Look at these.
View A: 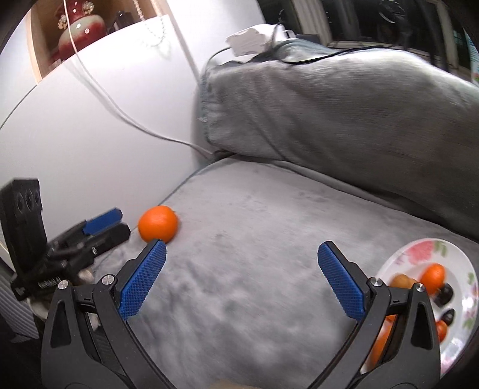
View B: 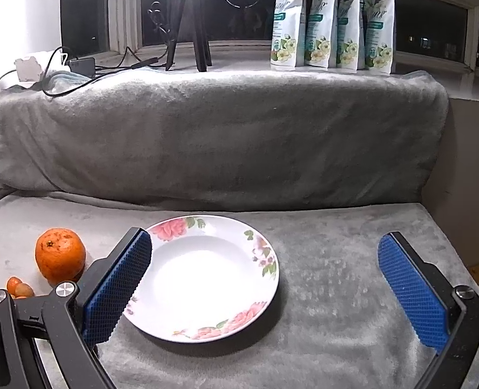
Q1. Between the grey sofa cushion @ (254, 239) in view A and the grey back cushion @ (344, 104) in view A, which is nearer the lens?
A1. the grey back cushion

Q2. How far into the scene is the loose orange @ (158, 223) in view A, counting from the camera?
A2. approx. 27.9 centimeters

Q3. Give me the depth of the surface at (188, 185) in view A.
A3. approx. 40.4 centimeters

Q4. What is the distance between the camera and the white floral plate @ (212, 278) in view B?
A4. approx. 30.1 centimeters

